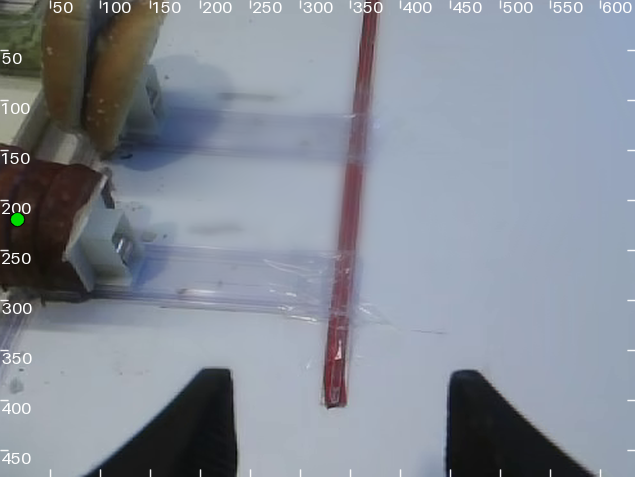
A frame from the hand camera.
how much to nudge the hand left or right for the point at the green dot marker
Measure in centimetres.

left: 14.5 centimeters

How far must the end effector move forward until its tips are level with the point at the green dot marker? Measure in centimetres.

16.5 centimeters

